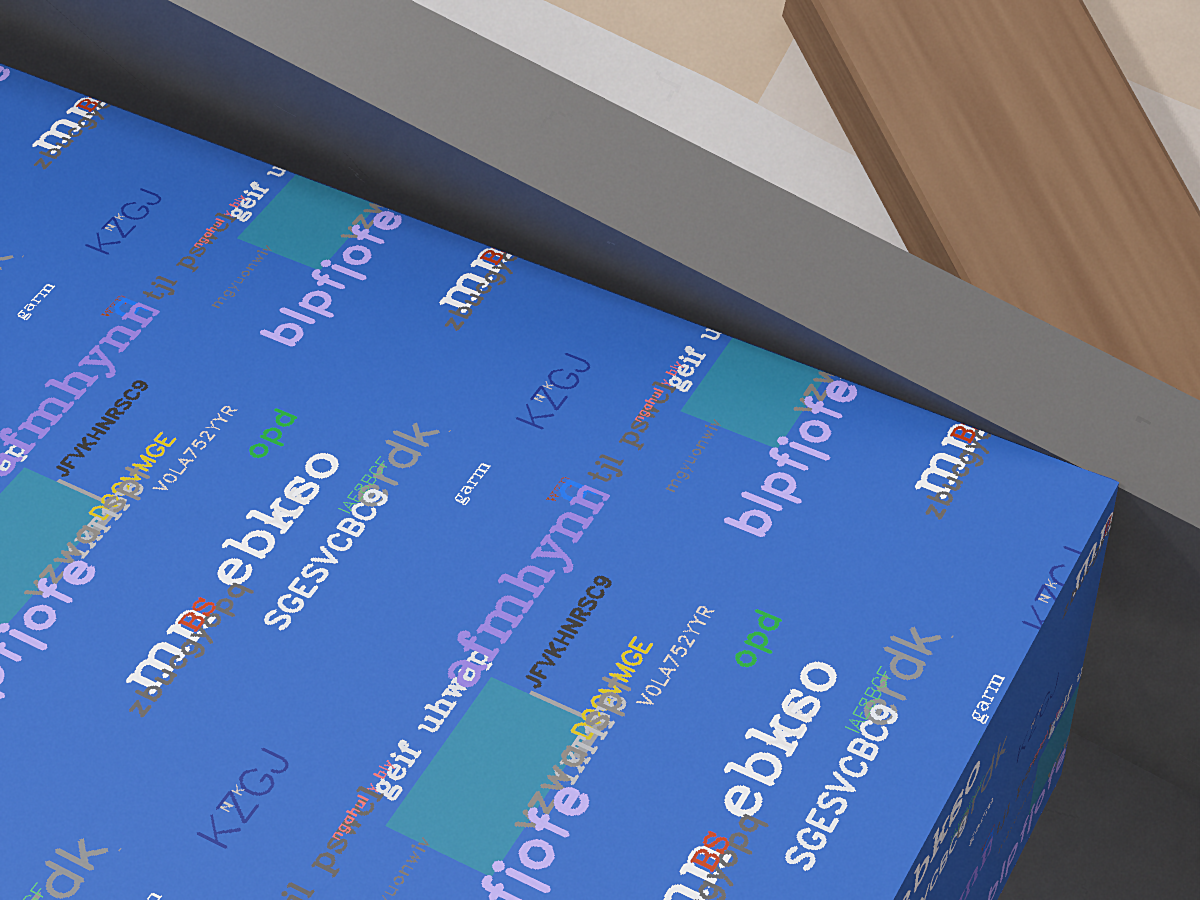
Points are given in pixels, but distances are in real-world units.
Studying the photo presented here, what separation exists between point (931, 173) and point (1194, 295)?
0.155ft

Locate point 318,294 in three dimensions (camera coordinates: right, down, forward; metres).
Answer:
(-0.030, -0.016, 0.246)

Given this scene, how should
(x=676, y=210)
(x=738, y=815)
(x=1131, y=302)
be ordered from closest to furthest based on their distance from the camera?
1. (x=738, y=815)
2. (x=676, y=210)
3. (x=1131, y=302)

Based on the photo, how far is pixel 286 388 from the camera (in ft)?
0.778

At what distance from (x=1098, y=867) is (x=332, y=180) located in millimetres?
188

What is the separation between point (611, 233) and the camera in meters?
0.232

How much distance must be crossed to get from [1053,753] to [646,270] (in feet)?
0.226

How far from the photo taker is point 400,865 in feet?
0.657

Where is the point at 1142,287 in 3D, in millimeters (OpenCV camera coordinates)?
(88, -26, 380)

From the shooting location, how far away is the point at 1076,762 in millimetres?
387

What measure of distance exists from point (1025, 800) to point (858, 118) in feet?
0.579

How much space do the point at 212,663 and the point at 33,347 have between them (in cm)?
4.7

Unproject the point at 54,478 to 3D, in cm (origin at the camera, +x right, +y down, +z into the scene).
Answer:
(-5.4, 0.3, 23.0)

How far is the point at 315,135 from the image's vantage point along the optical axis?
25.7 cm

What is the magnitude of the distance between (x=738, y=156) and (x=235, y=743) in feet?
0.728

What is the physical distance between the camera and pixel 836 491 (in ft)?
0.739

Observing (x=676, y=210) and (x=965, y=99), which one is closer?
(x=676, y=210)

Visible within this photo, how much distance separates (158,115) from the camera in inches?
11.38

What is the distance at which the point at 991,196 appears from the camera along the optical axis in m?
0.382

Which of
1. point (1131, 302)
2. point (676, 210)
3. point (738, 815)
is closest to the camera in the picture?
point (738, 815)

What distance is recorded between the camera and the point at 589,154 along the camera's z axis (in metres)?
0.231

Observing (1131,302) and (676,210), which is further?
(1131,302)
